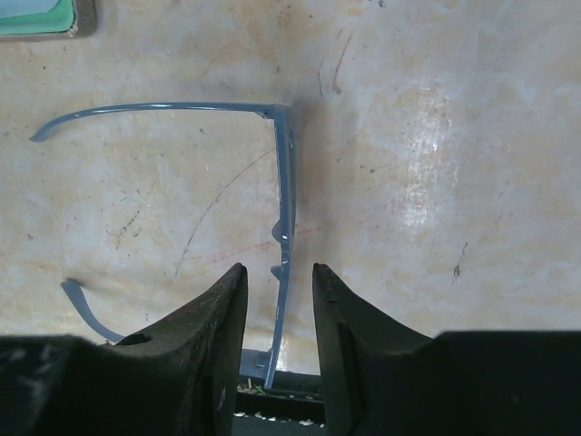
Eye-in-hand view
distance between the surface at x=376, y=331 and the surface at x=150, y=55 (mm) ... 171
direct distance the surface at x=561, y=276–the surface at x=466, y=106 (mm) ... 108
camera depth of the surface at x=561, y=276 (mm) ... 191
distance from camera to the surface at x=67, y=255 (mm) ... 228
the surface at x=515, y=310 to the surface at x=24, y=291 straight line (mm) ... 315
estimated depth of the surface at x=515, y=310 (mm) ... 201
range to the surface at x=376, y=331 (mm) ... 79
